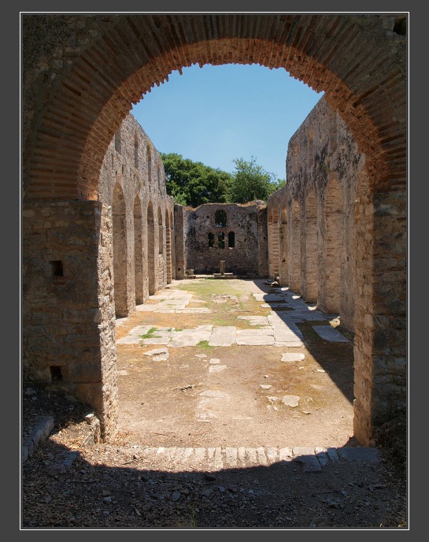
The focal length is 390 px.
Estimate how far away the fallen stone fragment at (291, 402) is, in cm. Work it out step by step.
Edge pixels: (281, 401), (299, 401)
Real size ≈ 27.7 cm
Size in pixels = 299 - 281 = 18 px
Depth = focal length · real size / size in pixels = 390 · 27.7 / 18 = 600.2 cm
